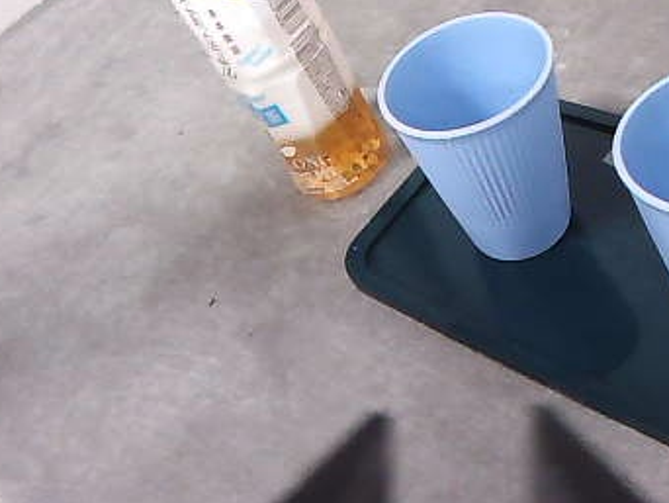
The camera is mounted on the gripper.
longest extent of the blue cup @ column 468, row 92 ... 11.9 cm.
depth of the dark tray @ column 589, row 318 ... 42.1 cm.
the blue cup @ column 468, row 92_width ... 7.1 cm.
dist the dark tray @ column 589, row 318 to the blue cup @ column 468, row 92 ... 12.7 cm.
